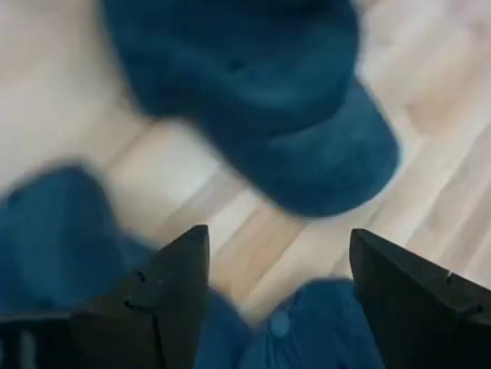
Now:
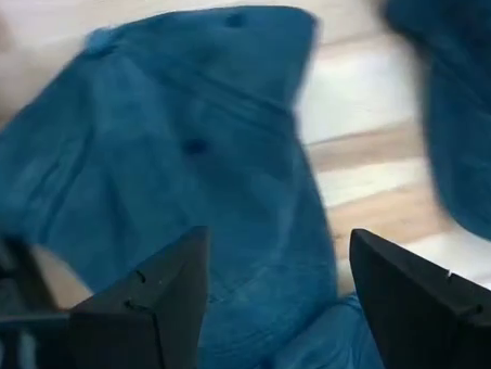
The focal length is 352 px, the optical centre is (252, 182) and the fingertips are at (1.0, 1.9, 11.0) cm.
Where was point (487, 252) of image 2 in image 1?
[345, 222]
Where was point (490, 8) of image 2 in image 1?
[199, 77]
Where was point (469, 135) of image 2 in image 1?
[259, 156]
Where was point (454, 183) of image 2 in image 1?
[283, 191]
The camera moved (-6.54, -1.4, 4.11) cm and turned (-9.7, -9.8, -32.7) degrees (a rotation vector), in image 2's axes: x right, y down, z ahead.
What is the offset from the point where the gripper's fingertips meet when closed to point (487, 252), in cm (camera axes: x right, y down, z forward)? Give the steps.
Match in image 1: (345, 222)
Lens distortion: small
With the camera's turn undone = (345, 222) rotated by (9.7, 9.8, 32.7) degrees = (386, 229)
Disparity in x = 386 - 487 = -101 px
Pixels from centre = 386 - 252 = 134 px
Depth = (focal length · move right - pixels from centre · move ahead) / disparity = (352 · (-6.54) - 134 · 4.11) / (-101) = (-2302.08 - 550.74) / (-101) = -2852.82 / (-101) = 28.2 cm
Right of the camera ≈ 19.0 cm
Down from the camera ≈ 5.7 cm
Offset = (right, down, depth) - fingertips = (19.0, 5.7, 28.2) - (1.0, 1.9, 11.0) = (18.0, 3.8, 17.2) cm
Between the fingers? no
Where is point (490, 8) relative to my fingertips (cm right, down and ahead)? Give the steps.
Match in image 1: (199, 77)
Lens distortion: small
With the camera's turn undone = (199, 77) rotated by (9.7, 9.8, 32.7) degrees = (342, 15)
Disparity in x = 342 - 490 = -148 px
Pixels from centre = 342 - 252 = 90 px
Depth = (focal length · move right - pixels from centre · move ahead) / disparity = (352 · (-6.54) - 90 · 4.11) / (-148) = (-2302.08 - 369.9) / (-148) = -2671.98 / (-148) = 18.1 cm
Right of the camera ≈ 12.5 cm
Down from the camera ≈ -9.1 cm
Offset = (right, down, depth) - fingertips = (12.5, -9.1, 18.1) - (1.0, 1.9, 11.0) = (11.5, -11.0, 7.1) cm
Between the fingers? no
